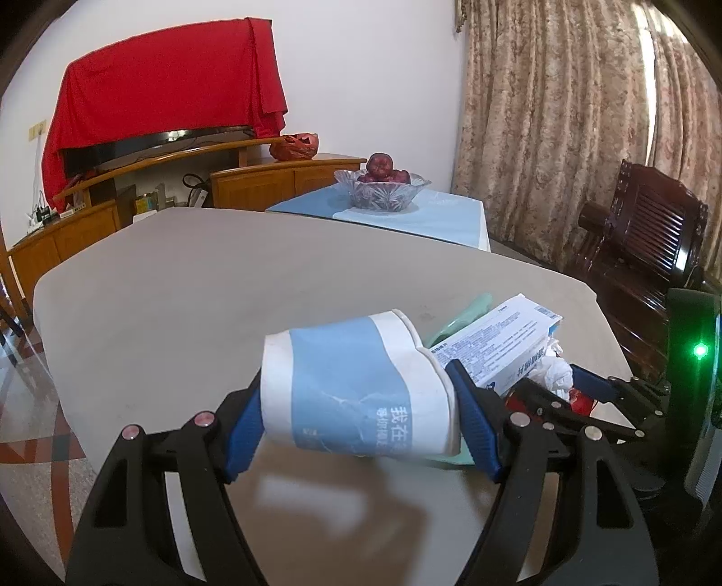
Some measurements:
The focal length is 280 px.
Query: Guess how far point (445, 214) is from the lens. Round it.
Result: About 0.75 m
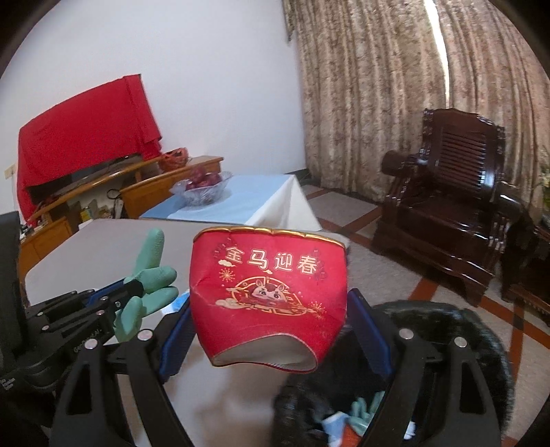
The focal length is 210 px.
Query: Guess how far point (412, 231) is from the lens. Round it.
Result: About 0.98 m
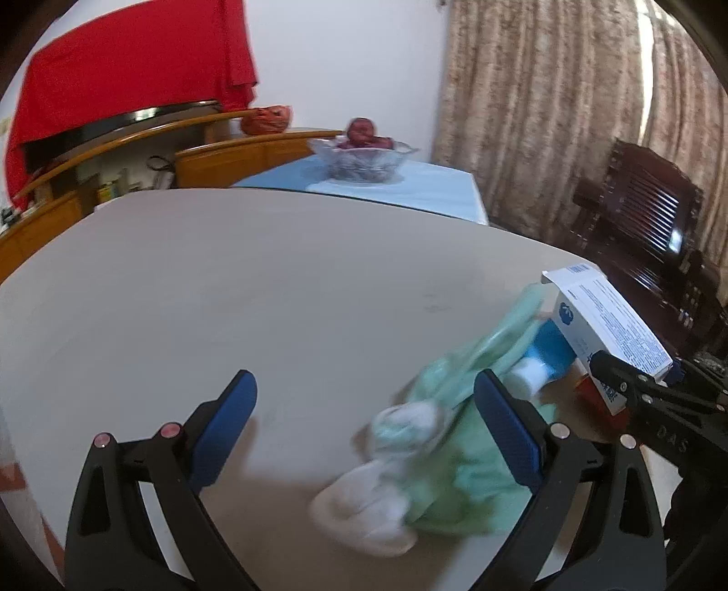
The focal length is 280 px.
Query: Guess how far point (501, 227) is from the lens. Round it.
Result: About 2.03 m
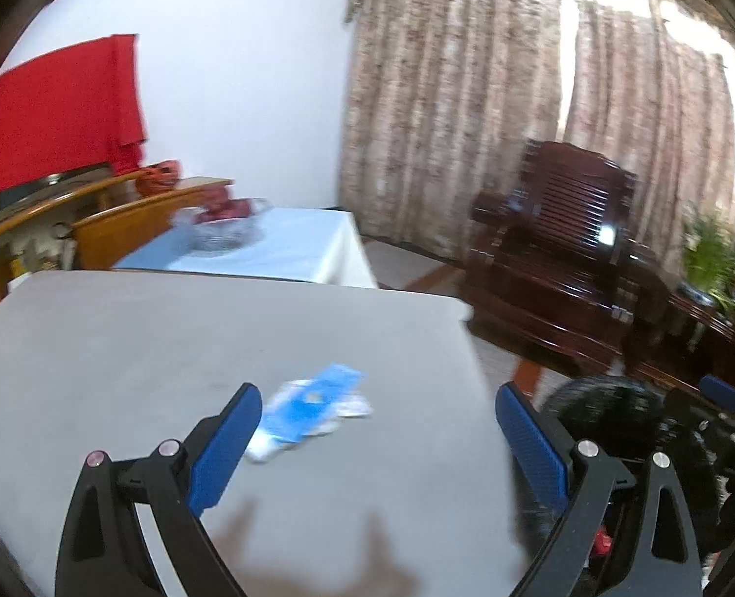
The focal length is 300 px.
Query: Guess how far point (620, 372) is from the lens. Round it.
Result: About 1.10 m
